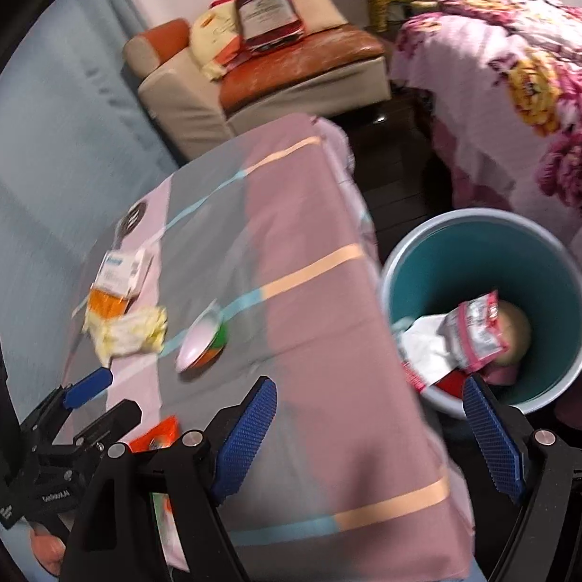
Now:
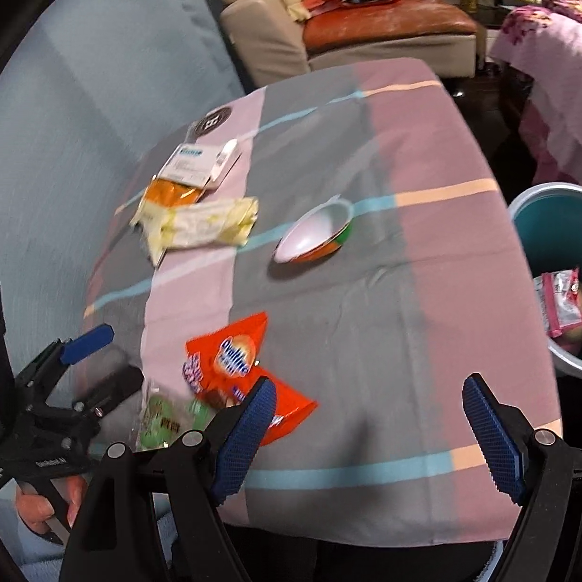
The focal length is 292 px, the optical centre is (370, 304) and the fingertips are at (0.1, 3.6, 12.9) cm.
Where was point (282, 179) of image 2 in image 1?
[181, 283]
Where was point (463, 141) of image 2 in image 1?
[327, 207]
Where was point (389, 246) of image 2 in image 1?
[259, 341]
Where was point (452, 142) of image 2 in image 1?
[315, 212]
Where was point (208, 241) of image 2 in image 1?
[136, 349]
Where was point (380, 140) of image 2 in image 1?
[252, 228]
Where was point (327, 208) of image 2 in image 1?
[207, 315]
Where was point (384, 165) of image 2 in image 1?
[255, 255]
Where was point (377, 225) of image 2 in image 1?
[249, 322]
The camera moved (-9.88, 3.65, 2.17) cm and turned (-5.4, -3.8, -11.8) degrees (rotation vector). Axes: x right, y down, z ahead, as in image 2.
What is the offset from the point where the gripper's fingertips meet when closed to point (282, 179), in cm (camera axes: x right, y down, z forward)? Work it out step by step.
Match in image 1: (181, 283)
Lens distortion: too large to triangulate
Depth by eye: about 28.1 cm
Right of the camera: about -9.4 cm
Down from the camera: about -13.4 cm
From the fingertips = (right, down, depth) - fingertips = (-9.4, -13.4, 28.1) - (0.1, 3.6, 12.9) = (-9.5, -17.0, 15.2) cm
Would closing now pinch that exact spot? no
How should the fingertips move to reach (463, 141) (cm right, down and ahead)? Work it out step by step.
Match in image 1: (327, 207)
Lens distortion: too large to triangulate
Depth by eye: about 25.9 cm
Right of the camera: about 9.7 cm
Down from the camera: about -17.0 cm
From the fingertips = (right, down, depth) - fingertips = (9.7, -17.0, 25.9) - (0.1, 3.6, 12.9) = (9.6, -20.6, 13.0) cm
Would closing now pinch that exact spot? no
